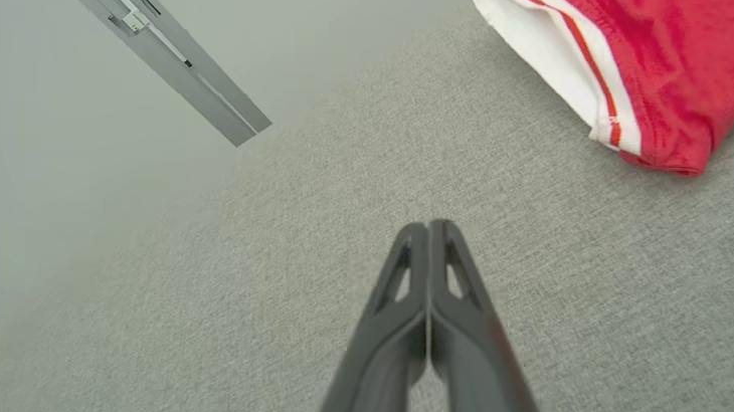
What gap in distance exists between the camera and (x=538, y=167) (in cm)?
22.2

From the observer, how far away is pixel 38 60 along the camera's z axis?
29.37 inches

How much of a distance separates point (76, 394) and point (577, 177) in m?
0.327

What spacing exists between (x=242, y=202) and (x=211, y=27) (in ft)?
1.561

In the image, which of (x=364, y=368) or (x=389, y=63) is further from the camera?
(x=389, y=63)

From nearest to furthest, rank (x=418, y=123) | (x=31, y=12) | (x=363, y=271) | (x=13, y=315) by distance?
1. (x=363, y=271)
2. (x=418, y=123)
3. (x=13, y=315)
4. (x=31, y=12)

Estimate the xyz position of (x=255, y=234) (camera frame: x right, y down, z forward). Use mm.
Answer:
(-69, 19, 325)

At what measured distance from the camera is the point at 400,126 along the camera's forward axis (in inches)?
12.26

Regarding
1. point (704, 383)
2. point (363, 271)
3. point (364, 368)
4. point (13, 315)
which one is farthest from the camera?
point (13, 315)

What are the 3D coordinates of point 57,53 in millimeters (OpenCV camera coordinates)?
(-441, -218, 744)

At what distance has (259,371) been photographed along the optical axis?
0.801 feet

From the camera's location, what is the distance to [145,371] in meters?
0.300

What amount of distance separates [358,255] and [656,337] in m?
0.141

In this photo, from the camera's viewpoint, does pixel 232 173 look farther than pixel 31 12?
No

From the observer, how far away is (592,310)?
0.169m

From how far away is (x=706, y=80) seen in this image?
0.557ft

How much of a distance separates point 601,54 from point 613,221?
2.84 inches

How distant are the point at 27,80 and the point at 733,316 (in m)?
0.894

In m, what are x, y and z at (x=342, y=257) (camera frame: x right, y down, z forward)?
(-0.012, 0.027, 0.260)

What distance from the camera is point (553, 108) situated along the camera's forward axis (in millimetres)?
241

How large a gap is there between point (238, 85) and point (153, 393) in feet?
1.973

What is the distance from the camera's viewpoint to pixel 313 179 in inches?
12.98

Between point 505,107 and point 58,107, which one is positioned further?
point 58,107
